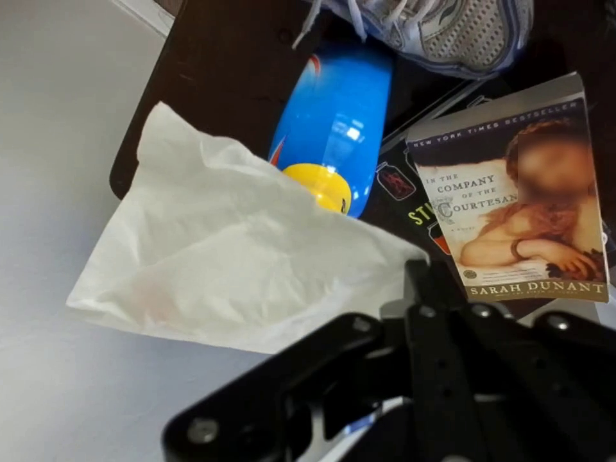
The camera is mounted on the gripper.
> Let's figure out how wide the paperback book is.
~13.1 centimeters
> What's the camera's distance to the tissue?
~19.7 centimeters
> What depth does the camera see the bottle at?
~30.7 centimeters
